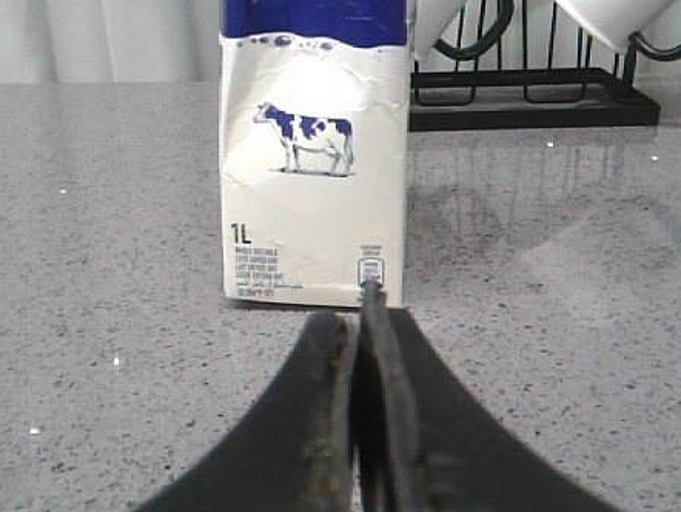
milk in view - True.
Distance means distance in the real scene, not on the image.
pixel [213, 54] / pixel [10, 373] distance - 48.2cm.
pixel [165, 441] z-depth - 25.0cm.
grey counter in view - True.
